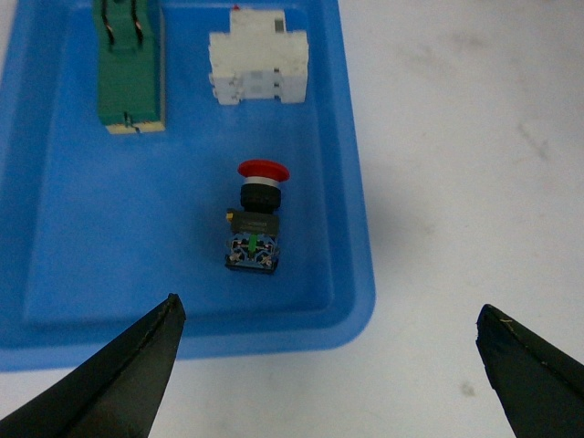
fingertips—the blue tray at (64, 256) distance? Answer: Around 0.231 metres to the blue tray at (64, 256).
